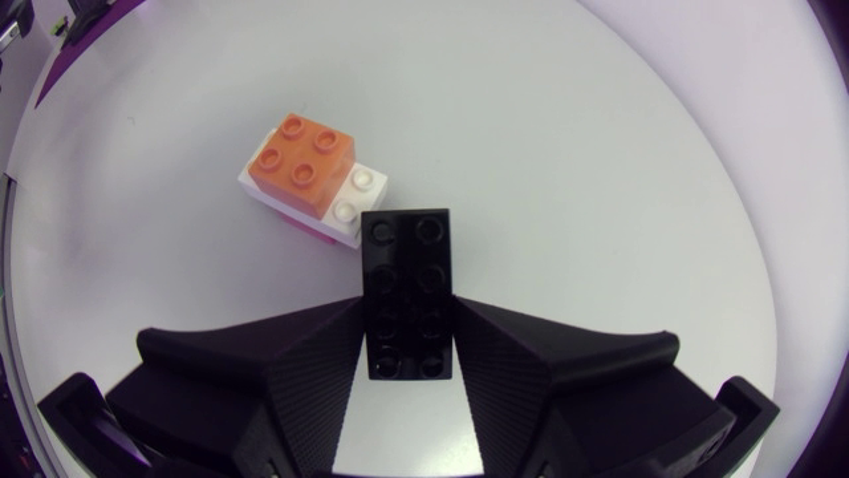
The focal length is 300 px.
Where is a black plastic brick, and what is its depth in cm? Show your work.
Location: (409, 295)
Opposite edges: (363, 296), (451, 294)
Apparent size = √((451 − 363)² + (296 − 294)²) = 88 px
True size ≈ 2.9 cm
Distance = focal length × true size ÷ apparent size = 300 × 2.9 ÷ 88 = 9.9 cm
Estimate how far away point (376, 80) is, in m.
0.196
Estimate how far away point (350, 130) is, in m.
0.180
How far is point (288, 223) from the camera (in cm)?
15.6
